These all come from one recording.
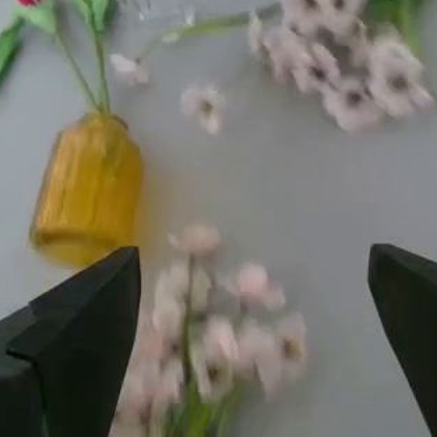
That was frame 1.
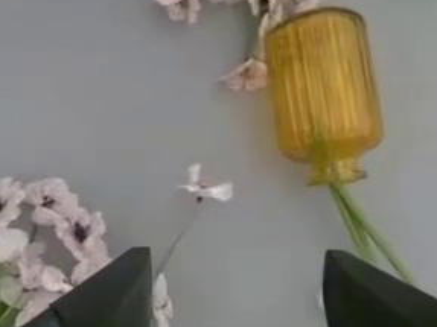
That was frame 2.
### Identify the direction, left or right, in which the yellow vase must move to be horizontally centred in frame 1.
Right.

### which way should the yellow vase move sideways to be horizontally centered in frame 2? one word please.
Left.

